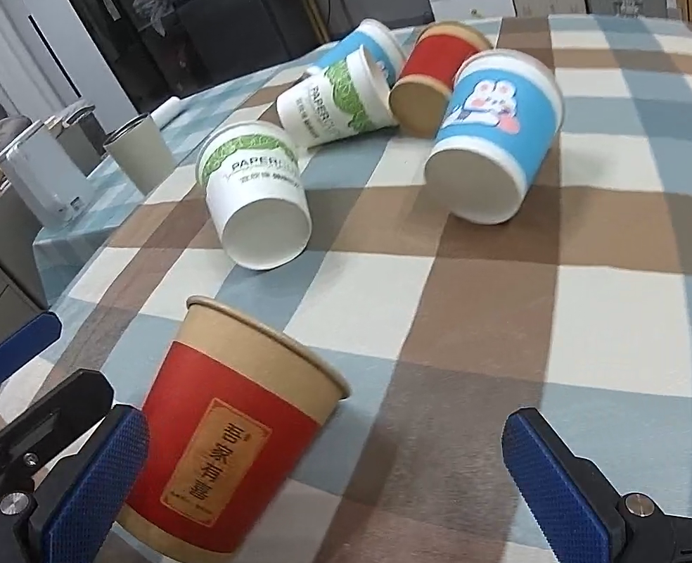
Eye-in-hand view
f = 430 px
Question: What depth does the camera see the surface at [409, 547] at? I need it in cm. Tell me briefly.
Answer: About 13.5 centimeters from the camera.

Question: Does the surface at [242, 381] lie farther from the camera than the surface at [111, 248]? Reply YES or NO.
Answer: NO

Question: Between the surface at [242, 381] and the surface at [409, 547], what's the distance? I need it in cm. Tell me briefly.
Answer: It's about 8.6 centimeters.

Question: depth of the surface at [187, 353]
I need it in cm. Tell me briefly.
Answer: Around 13.4 centimeters.

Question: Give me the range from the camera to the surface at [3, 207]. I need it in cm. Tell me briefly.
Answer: About 87.5 centimeters from the camera.

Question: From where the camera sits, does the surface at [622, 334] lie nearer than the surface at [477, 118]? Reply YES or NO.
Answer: YES

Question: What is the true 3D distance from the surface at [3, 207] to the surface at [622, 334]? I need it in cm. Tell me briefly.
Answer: Looks like 127.7 centimeters.

